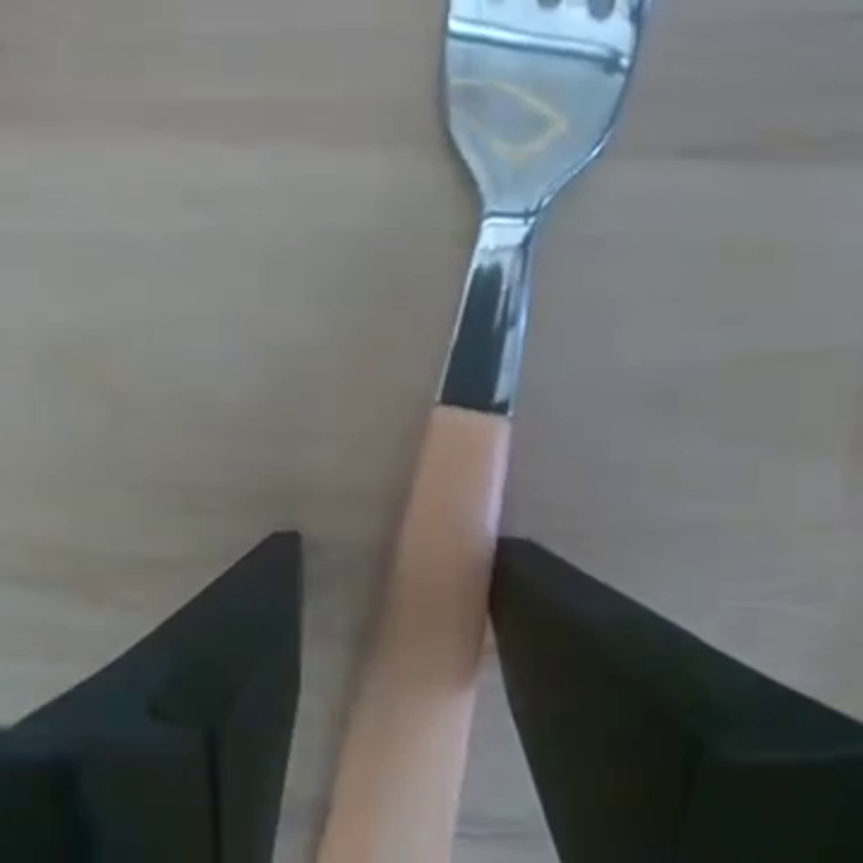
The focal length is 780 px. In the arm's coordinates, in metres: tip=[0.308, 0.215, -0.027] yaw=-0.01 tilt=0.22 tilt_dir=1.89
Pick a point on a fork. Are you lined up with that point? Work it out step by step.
Fork: at (461, 456)
Spot straight below the gripper: (409, 560)
Error right in the picture: about 0.006 m
Error up in the picture: about 0.016 m
Picture right, in the arm's axes = (cos(yaw), sin(yaw)) = (cos(-0.01), sin(-0.01)) = (1.000, -0.010)
Picture up, in the arm's axes = (-sin(yaw), cos(yaw)) = (0.010, 1.000)
Move = error right * picture right + error up * picture up = 0.006 * (1.000, -0.010) + 0.016 * (0.010, 1.000) = (0.006, 0.016) m
Goal = tip + move = (0.308, 0.215) + (0.006, 0.016) = (0.314, 0.231) m
Length of the move = sqrt(0.006^2 + 0.016^2) = 0.017 m
Lined up (within 0.02 m)? 0.017 < 0.02, so yes
